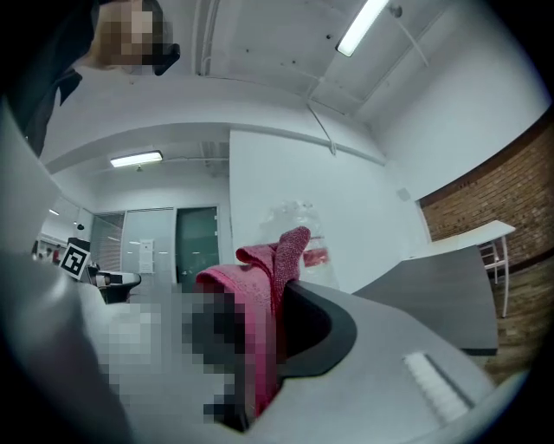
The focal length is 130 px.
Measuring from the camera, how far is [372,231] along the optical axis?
1.103 metres

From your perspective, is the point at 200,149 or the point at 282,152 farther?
the point at 200,149

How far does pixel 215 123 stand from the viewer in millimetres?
846

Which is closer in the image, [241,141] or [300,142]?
[241,141]

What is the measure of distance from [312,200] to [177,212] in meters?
2.466

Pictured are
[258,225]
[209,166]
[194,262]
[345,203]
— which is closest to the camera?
[258,225]

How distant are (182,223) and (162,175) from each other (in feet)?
4.086

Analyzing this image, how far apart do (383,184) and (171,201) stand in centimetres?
362.2

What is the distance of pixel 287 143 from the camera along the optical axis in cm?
109.8

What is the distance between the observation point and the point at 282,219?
0.521 metres

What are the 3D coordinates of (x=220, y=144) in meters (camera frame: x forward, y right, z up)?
(2.196, -1.074, 1.393)

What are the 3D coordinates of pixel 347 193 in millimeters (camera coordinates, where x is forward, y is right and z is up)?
(1133, 671, 221)

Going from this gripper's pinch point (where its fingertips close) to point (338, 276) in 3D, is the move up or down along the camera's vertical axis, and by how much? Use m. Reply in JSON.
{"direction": "down", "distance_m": 0.365}

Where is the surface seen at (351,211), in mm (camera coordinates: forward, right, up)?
(1076, 678, 55)

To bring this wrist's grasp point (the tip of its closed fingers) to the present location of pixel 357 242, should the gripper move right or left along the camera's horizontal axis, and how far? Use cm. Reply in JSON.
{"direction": "right", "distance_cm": 68.5}

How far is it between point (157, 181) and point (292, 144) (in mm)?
2856

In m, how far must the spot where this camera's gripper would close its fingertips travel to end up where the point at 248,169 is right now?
0.871

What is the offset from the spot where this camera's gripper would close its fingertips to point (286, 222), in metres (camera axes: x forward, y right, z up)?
(0.410, 0.049, 0.032)

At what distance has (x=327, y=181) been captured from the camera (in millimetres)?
1085

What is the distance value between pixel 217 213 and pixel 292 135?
192.4 centimetres

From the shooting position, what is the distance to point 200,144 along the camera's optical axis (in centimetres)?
207.7

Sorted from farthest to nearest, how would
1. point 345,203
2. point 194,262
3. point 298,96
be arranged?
point 194,262 → point 298,96 → point 345,203

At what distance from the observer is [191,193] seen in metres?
2.333

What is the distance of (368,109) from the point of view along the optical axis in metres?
1.652

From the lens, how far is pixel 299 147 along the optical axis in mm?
1128

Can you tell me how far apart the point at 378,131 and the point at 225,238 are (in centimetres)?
348.5

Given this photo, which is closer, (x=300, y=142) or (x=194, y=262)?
(x=300, y=142)
